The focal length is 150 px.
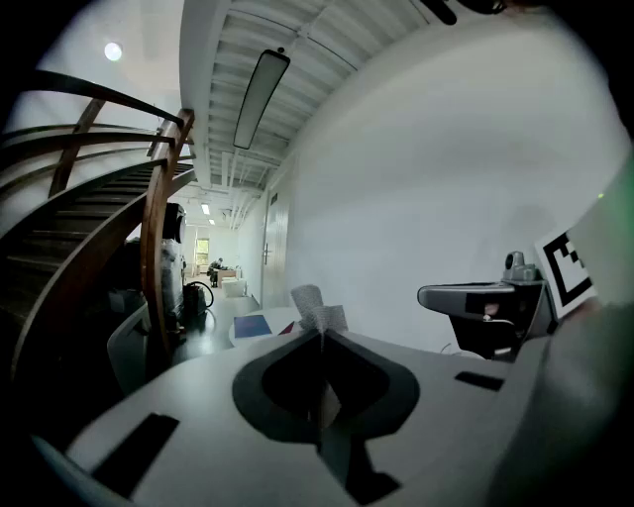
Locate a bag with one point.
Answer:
(194, 297)

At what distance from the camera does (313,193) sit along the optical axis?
112.7 cm

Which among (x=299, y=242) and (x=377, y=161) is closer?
(x=377, y=161)

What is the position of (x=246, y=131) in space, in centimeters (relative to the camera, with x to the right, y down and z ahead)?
(-76.5, -129.5, 120.7)

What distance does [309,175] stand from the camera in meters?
1.201

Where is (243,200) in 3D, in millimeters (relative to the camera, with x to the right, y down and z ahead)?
(-1801, -1286, 3200)

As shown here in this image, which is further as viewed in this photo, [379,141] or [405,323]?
[379,141]

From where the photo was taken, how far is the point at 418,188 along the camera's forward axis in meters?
0.490

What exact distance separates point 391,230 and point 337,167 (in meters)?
0.595

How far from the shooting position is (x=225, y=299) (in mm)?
2926

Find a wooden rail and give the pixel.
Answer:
(154, 249)

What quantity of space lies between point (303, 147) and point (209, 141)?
1.443 metres

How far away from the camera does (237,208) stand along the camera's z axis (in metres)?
3.487

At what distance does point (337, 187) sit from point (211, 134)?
199.4 cm

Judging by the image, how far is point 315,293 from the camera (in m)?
0.119

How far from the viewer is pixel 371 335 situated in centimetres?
63.6

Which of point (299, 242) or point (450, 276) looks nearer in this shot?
point (450, 276)

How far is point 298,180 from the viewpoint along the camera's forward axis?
4.496 ft

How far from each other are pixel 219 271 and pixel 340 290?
4.236 m
